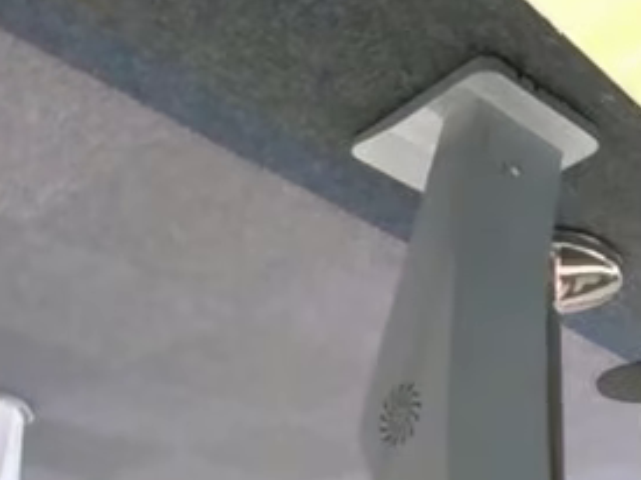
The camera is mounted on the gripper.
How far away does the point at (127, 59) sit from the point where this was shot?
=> 154 centimetres
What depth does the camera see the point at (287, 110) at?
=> 160 centimetres
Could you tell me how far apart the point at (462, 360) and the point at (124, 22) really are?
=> 63 centimetres
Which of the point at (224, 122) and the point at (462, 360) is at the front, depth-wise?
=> The point at (462, 360)
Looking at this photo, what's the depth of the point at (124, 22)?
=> 148 centimetres
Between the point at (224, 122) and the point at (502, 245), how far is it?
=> 46 centimetres
